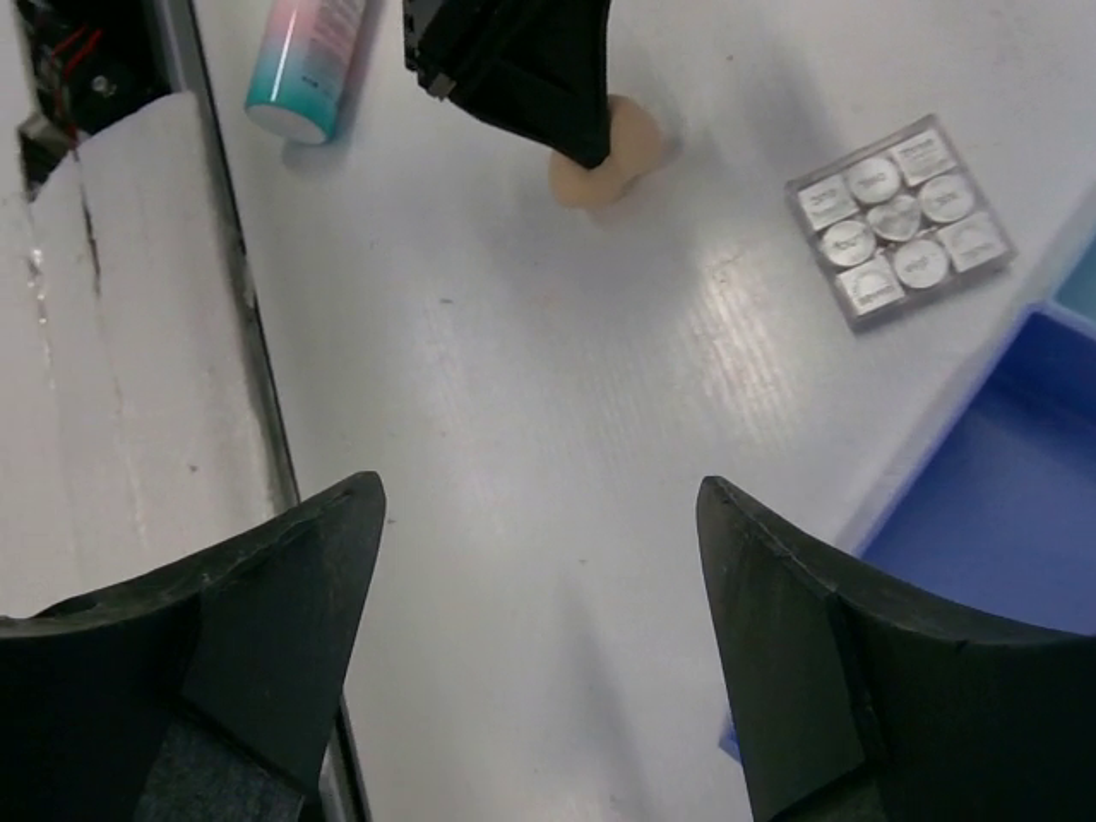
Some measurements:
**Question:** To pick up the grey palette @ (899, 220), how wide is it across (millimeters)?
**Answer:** Looks like 69 mm.

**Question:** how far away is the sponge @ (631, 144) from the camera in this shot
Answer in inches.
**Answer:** I'd estimate 11.5 in.

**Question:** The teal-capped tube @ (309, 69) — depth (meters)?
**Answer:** Close to 0.346 m.

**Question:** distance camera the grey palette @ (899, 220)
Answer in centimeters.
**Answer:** Roughly 27.3 cm.

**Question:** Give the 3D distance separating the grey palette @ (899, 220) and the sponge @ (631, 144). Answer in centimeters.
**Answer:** Approximately 11.6 cm.

